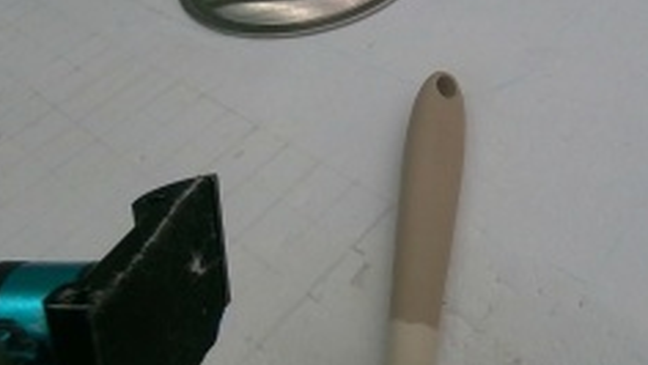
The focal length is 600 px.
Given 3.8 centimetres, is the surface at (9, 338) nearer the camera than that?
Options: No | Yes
No
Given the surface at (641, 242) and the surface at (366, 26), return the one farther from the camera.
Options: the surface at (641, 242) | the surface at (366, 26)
the surface at (366, 26)
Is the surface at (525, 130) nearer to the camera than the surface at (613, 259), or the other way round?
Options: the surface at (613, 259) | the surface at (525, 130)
the surface at (613, 259)
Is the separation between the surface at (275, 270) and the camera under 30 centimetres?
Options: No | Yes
Yes
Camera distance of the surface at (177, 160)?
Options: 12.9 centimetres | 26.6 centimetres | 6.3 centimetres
26.6 centimetres
